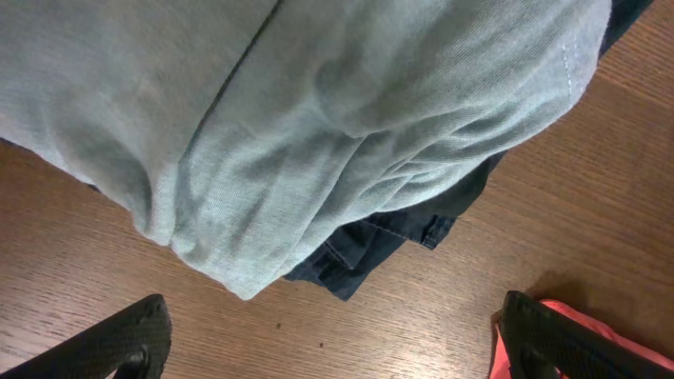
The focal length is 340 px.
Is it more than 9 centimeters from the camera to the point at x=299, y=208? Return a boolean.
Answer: True
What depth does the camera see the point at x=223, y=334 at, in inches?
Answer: Close to 8 inches.
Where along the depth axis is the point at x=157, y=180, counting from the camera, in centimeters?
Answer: 10 centimeters, roughly.
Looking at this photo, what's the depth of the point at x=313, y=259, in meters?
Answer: Estimated at 0.18 meters.
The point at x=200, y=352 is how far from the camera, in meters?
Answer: 0.20 meters.
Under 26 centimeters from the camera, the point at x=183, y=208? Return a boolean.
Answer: True
